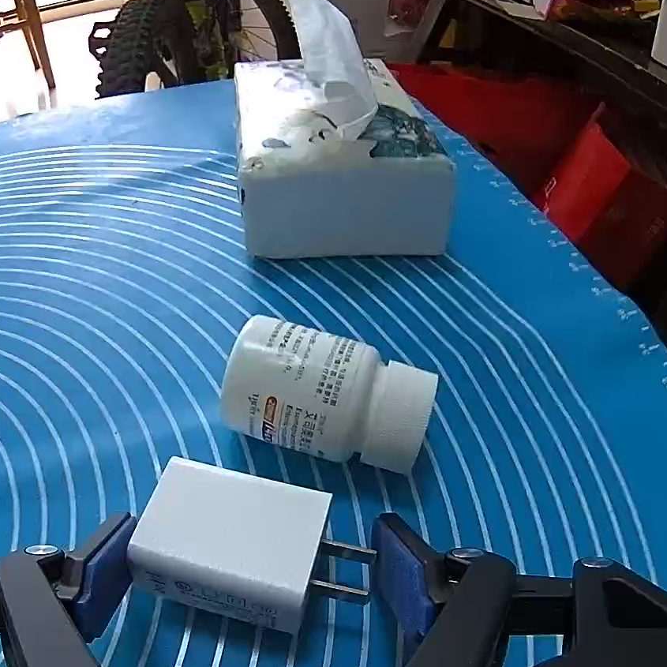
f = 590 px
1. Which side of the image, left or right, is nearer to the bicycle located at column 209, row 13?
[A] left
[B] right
[A]
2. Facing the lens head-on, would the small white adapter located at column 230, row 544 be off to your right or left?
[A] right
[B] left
[A]
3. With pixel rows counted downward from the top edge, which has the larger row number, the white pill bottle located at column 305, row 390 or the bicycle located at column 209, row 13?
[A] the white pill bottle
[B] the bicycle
[A]
